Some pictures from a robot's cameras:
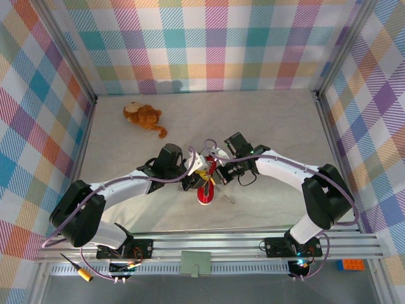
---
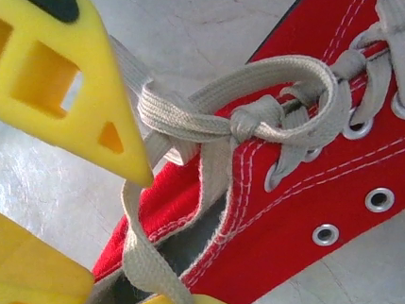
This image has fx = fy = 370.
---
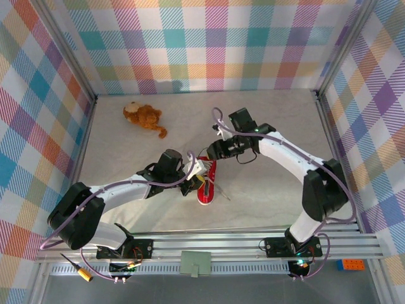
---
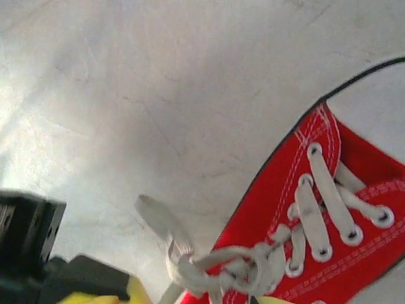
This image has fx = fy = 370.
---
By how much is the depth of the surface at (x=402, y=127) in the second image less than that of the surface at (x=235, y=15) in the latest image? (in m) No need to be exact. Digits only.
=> 0.16
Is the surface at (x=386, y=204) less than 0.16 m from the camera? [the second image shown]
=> yes
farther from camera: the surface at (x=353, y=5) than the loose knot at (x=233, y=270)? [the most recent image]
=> yes
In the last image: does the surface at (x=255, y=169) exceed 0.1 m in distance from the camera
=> yes
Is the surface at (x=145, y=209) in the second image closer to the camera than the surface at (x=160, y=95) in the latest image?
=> yes
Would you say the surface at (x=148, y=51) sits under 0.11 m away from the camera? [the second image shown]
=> no
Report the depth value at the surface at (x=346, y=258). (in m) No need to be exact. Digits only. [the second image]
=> 0.15
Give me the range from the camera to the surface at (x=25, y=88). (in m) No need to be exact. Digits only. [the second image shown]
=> 0.06
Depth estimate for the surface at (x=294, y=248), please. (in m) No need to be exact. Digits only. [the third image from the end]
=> 0.12
